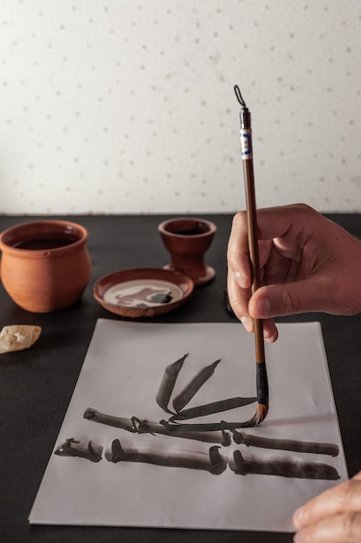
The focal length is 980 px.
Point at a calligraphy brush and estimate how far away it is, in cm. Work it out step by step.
Pixel: (254, 288)
Edges: (238, 88), (238, 426)
Apparent size = 426 - 88 = 338 px
Actual size ~ 25.6 cm
Distance from the camera = focal length * actual size / apparent size = 980 * 25.6 / 338 = 74.2 cm
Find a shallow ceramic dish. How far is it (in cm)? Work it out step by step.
Pixel: (142, 291)
Edges: (93, 294), (192, 289)
Apparent size = sqrt((192 - 93)**2 + (294 - 289)**2) = 99 px
Actual size ~ 9.8 cm
Distance from the camera = focal length * actual size / apparent size = 980 * 9.8 / 99 = 97.0 cm
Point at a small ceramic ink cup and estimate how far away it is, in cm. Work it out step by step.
Pixel: (189, 246)
Edges: (178, 218), (202, 284)
Apparent size = sqrt((202 - 178)**2 + (284 - 218)**2) = 70 px
Actual size ~ 7.1 cm
Distance from the camera = focal length * actual size / apparent size = 980 * 7.1 / 70 = 99.4 cm
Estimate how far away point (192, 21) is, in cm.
112.2
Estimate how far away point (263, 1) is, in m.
1.107
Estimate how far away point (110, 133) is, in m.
1.189
